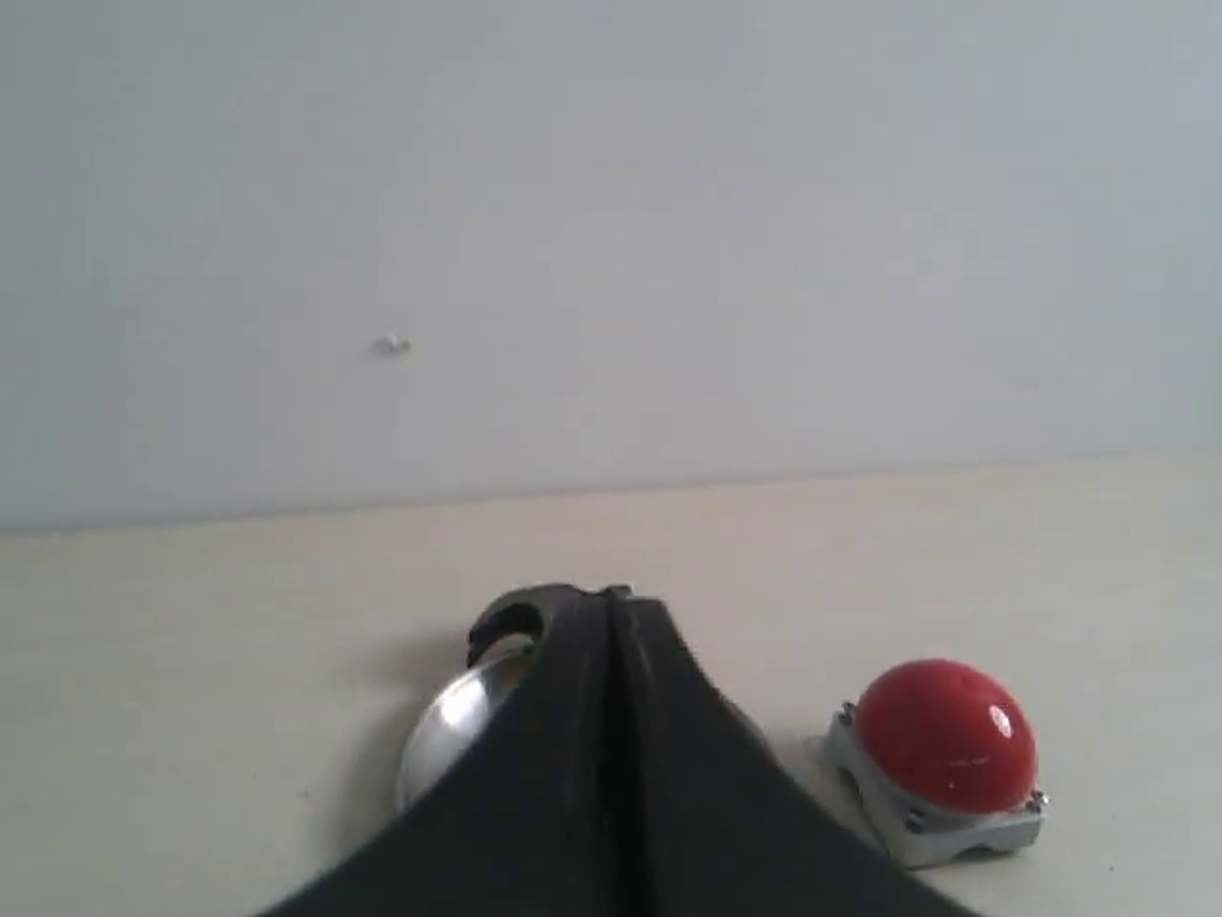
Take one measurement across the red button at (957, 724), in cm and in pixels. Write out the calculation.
Actual size ≈ 7.3 cm
Edges: (917, 796), (985, 674)
Size in the image = √((985 − 917)² + (796 − 674)²) = 140 px
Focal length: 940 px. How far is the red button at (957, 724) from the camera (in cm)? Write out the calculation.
Depth = focal length × actual size / size in the image = 940 × 7.3 / 140 = 49.0 cm
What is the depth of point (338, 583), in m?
0.585
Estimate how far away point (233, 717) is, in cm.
48.5
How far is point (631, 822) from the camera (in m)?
0.089
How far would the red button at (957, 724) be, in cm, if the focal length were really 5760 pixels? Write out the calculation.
Depth = focal length × actual size / size in the image = 5760 × 7.3 / 140 = 300.3 cm
